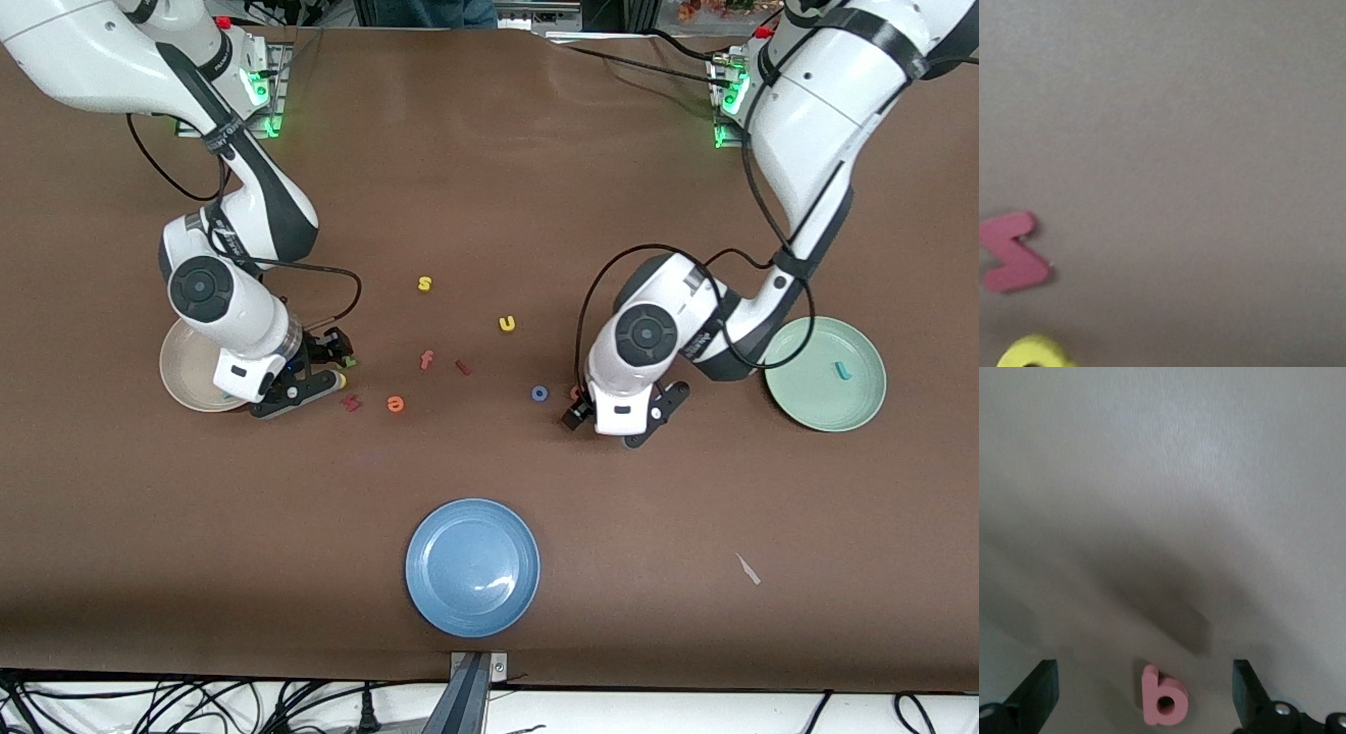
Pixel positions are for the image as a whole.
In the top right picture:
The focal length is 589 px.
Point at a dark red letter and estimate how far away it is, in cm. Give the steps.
Location: (1010, 252)
Opposite edges: (1002, 216), (1021, 290)
Span in pixels = sqrt((1021 - 1002)^2 + (290 - 216)^2) = 76 px
True span ≈ 2.6 cm
Distance = focal length * true span / span in pixels = 589 * 2.6 / 76 = 20.2 cm
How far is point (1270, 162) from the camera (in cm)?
19.0
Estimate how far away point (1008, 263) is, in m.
0.196
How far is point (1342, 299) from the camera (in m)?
0.194
